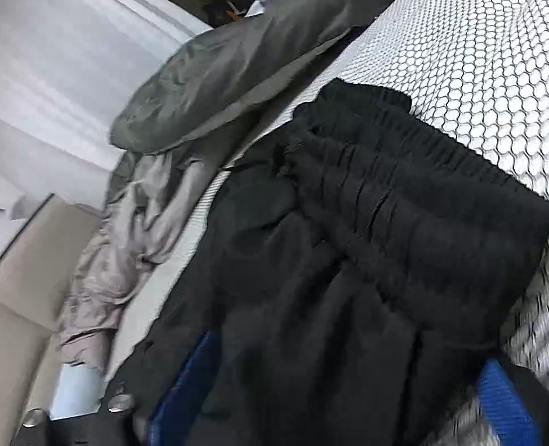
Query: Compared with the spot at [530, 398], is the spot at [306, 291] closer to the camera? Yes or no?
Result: no
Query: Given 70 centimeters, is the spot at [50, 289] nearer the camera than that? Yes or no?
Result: no
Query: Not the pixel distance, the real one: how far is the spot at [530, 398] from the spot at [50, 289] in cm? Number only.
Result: 198.8
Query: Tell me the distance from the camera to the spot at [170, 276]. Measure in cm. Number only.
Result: 75.1
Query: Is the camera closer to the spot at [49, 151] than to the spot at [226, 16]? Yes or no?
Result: yes
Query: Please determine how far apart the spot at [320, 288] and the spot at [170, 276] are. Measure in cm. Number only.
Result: 67.7
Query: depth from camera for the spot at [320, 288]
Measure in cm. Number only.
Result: 13.1
